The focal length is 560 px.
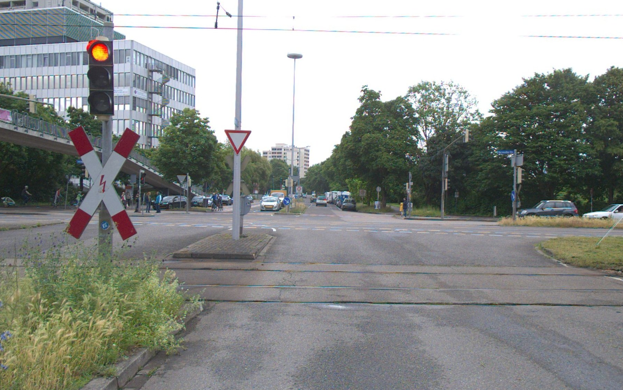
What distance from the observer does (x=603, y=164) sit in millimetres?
54622

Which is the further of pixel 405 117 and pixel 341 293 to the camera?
pixel 405 117

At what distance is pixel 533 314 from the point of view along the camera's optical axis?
24.6ft

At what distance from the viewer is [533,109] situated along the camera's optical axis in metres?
53.1

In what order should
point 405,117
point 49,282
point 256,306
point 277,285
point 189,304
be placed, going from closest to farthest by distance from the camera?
point 49,282
point 189,304
point 256,306
point 277,285
point 405,117

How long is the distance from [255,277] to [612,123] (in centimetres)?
4956

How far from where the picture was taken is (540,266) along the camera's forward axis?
13238 millimetres

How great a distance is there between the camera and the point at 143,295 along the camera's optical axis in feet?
18.8

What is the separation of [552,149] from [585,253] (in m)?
39.6

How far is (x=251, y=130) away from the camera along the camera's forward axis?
17216 millimetres

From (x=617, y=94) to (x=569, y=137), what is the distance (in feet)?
18.6

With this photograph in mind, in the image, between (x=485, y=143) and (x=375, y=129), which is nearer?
(x=485, y=143)

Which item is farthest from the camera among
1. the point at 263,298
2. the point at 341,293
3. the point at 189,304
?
the point at 341,293

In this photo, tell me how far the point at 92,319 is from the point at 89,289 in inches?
40.5

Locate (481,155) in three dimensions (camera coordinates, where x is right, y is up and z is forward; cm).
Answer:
(1695, 376, 5566)

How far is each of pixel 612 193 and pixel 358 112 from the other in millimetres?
28635

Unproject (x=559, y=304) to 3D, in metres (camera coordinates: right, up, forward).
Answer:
(3.75, -1.58, 8.46)

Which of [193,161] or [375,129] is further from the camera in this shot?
[375,129]

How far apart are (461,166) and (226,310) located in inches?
2224

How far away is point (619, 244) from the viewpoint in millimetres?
17206

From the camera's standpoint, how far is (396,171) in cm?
6569

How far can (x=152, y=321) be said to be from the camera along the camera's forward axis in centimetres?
569

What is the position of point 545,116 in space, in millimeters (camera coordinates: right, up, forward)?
(21864, 6977, 52199)
